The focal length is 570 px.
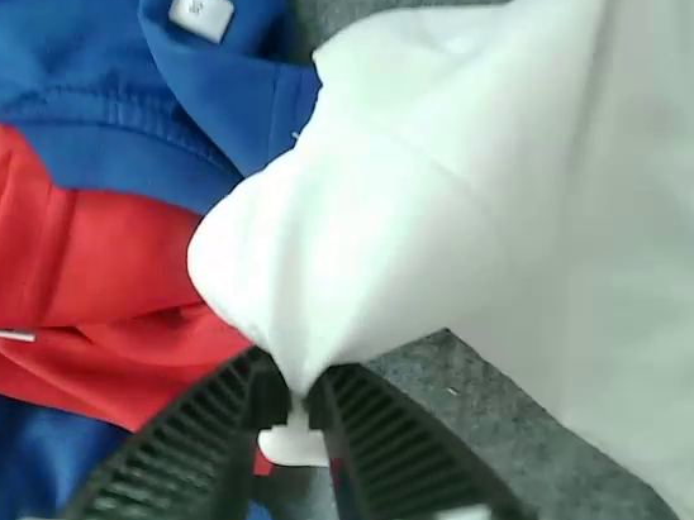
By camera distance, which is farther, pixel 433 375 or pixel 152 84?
pixel 433 375

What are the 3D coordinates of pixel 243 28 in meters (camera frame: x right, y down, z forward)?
(-0.031, -0.069, 0.170)

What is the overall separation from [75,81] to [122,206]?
35 millimetres

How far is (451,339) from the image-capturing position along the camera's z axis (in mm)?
192

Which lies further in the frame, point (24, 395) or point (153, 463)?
point (24, 395)

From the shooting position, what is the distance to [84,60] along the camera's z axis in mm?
151

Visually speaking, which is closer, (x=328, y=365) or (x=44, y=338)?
(x=328, y=365)

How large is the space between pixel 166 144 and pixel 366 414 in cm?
9.8

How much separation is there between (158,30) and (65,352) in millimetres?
97

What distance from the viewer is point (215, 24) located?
0.164m

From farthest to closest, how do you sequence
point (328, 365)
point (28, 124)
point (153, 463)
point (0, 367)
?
point (0, 367) → point (28, 124) → point (328, 365) → point (153, 463)

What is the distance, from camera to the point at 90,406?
0.582ft

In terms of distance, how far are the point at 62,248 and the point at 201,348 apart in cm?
4.9

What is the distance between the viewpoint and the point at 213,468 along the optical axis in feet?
0.294

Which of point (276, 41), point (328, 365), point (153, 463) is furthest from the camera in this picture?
point (276, 41)

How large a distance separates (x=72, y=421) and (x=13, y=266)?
0.203 feet

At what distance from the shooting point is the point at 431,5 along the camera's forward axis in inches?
7.70

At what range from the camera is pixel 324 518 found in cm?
19.9

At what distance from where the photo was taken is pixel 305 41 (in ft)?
0.669

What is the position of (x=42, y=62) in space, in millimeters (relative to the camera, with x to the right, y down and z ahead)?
(-80, -52, 147)

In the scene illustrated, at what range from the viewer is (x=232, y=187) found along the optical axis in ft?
0.563

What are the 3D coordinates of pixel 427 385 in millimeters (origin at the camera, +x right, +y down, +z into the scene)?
(27, 42, 193)

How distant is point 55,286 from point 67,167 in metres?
0.033
